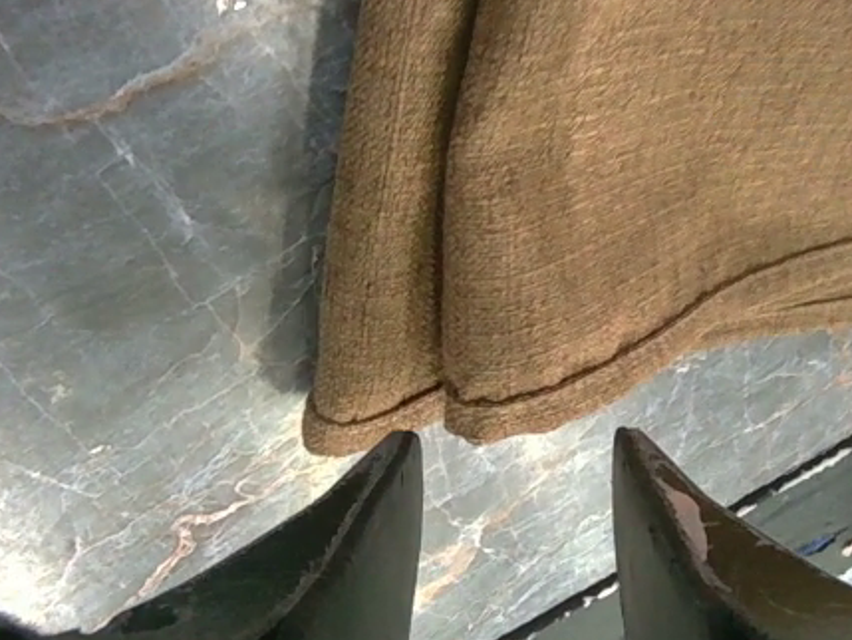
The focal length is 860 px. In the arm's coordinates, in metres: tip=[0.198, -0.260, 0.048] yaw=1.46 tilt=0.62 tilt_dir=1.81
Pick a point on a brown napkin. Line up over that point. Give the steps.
Brown napkin: pixel (717, 66)
Spot straight below the gripper: (421, 346)
Offset right in the image ≈ 0.074 m
Offset up in the image ≈ 0.040 m
Image right, in the arm's axes = (cos(yaw), sin(yaw)) = (cos(1.46), sin(1.46)) = (0.111, 0.994)
Image up, in the arm's axes = (-sin(yaw), cos(yaw)) = (-0.994, 0.111)
Move = offset right * image right + offset up * image up = 0.074 * (0.111, 0.994) + 0.040 * (-0.994, 0.111) = (-0.032, 0.078) m
New position = tip + move = (0.198, -0.260) + (-0.032, 0.078) = (0.166, -0.182) m
Length of the move = sqrt((-0.032)^2 + 0.078^2) = 0.084 m
Lined up before the move (within 0.02 m)? 0.084 >= 0.02, so no
